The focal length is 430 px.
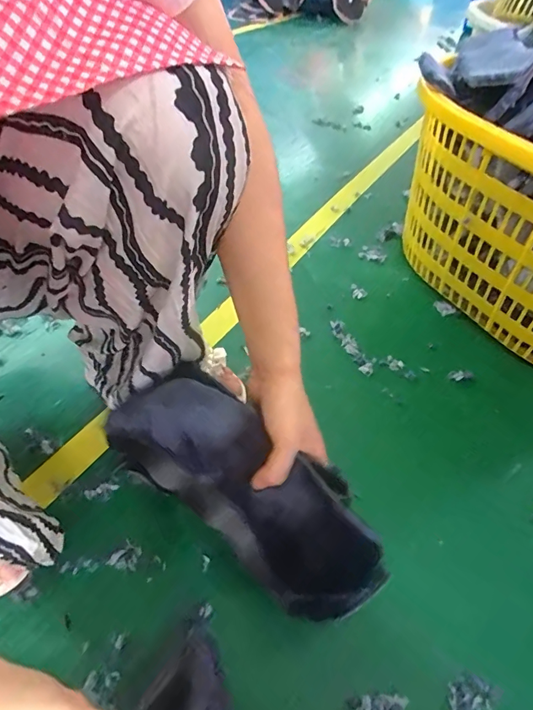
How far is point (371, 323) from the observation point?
0.733 metres

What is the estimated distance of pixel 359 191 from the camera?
0.988 metres

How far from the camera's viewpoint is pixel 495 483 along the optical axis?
54.1 centimetres

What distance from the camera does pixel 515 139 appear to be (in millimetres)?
518

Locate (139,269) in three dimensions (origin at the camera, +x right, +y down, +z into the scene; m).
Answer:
(-0.085, -0.057, 0.284)

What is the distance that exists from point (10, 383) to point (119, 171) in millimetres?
496

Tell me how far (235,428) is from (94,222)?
0.688 ft

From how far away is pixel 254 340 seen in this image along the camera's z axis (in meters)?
0.378

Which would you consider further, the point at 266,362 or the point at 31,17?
the point at 266,362

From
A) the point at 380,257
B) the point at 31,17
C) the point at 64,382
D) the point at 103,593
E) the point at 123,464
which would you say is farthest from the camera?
the point at 380,257

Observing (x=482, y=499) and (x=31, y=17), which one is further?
(x=482, y=499)

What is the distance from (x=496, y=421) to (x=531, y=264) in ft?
0.721

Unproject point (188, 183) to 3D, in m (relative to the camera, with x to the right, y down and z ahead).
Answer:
(-0.043, -0.094, 0.236)

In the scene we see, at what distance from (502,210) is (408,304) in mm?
226

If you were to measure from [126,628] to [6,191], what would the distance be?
0.394m

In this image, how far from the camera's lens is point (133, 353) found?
47.7 cm

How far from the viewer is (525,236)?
585 millimetres

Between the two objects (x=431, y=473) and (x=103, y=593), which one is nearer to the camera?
(x=103, y=593)

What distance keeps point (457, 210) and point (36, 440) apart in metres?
0.672

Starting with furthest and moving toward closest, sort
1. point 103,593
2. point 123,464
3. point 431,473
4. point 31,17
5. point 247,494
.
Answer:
point 431,473 > point 123,464 > point 103,593 > point 247,494 > point 31,17

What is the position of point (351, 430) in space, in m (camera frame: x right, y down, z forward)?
(0.118, 0.105, 0.591)

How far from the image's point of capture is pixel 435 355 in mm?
682

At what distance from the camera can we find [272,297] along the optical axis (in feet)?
1.193
